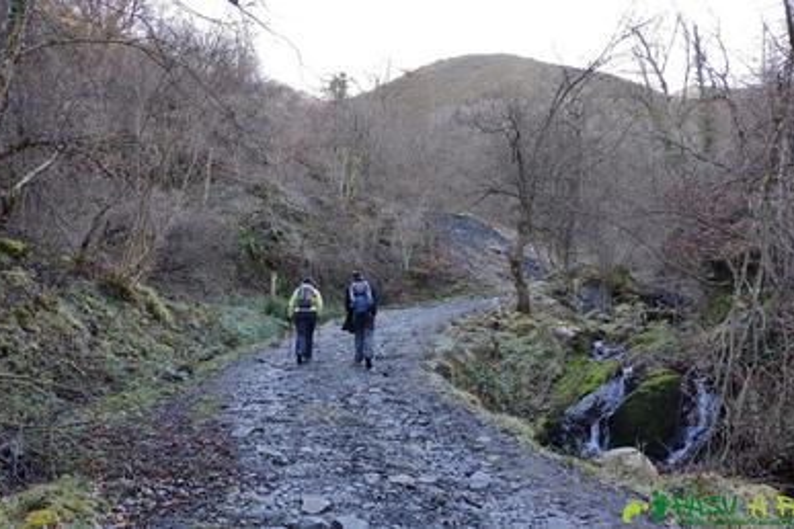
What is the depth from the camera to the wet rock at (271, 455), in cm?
750.8
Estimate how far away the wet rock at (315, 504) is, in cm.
611.7
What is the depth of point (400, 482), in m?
7.002
